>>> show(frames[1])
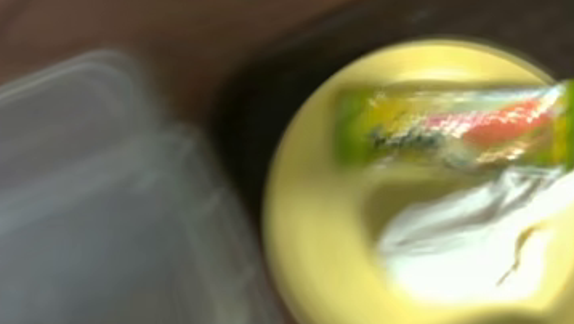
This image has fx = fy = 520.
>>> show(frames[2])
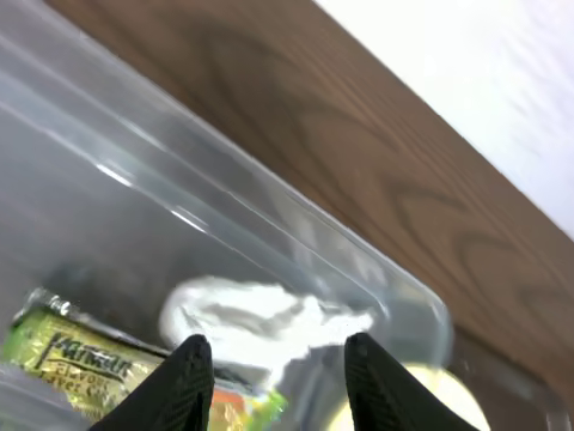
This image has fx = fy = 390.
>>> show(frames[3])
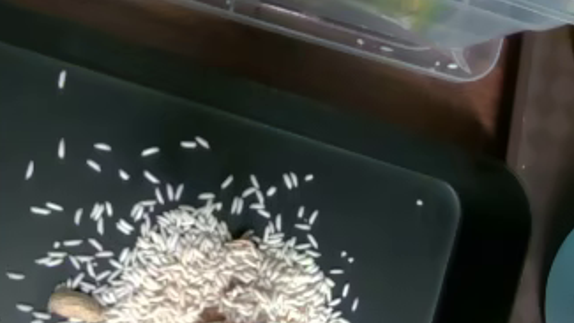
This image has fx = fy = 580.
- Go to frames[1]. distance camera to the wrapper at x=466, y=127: 276 millimetres.
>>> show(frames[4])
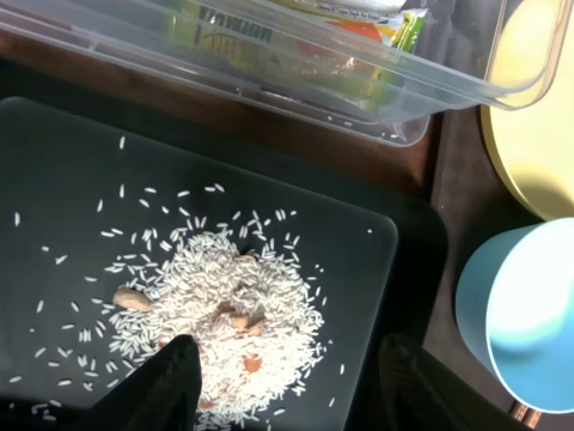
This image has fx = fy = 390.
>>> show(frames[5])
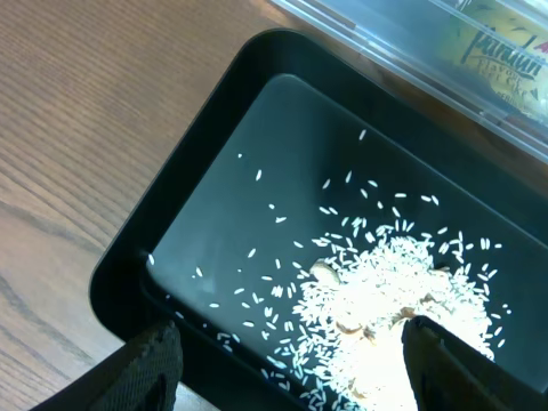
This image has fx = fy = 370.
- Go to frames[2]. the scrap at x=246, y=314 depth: 218 millimetres.
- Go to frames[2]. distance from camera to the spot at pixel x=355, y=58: 334 millimetres.
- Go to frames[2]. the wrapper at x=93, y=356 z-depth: 188 millimetres.
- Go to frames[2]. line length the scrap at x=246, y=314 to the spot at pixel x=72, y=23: 200 millimetres.
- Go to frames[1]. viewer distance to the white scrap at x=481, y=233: 249 millimetres.
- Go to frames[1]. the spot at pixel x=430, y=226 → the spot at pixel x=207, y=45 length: 175 millimetres.
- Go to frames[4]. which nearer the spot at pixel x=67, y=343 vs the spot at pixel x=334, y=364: The spot at pixel x=67, y=343.
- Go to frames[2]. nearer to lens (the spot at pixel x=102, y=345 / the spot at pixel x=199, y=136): The spot at pixel x=102, y=345.
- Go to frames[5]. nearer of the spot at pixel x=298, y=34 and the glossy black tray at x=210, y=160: The spot at pixel x=298, y=34.
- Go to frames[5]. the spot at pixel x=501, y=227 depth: 218 millimetres.
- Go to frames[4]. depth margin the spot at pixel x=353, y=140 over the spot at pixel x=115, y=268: 36 millimetres.
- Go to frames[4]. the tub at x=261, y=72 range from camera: 221 millimetres.
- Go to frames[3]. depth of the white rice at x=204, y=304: 235 millimetres.
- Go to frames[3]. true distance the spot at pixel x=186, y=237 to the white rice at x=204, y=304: 28 millimetres.
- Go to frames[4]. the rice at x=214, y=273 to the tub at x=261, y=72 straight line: 119 millimetres.
